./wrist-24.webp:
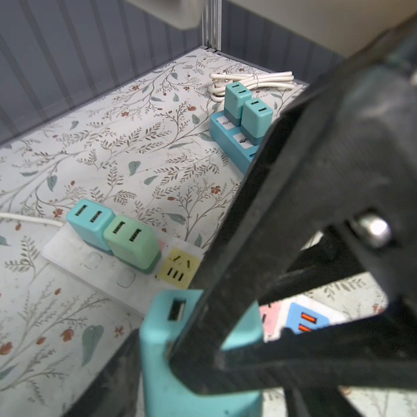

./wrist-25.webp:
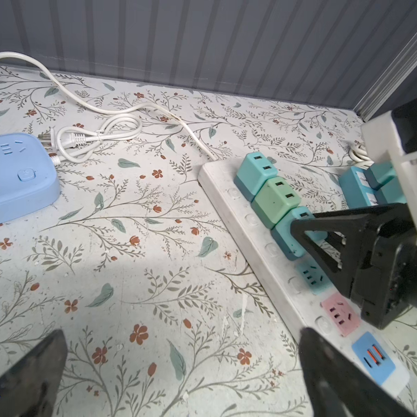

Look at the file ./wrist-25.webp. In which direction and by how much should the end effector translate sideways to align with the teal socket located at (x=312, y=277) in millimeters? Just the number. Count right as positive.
+150
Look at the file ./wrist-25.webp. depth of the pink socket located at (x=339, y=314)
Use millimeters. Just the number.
248
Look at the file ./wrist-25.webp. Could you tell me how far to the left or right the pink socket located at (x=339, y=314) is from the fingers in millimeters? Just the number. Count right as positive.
+168
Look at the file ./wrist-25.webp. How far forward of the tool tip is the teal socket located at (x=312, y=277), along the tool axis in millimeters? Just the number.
142
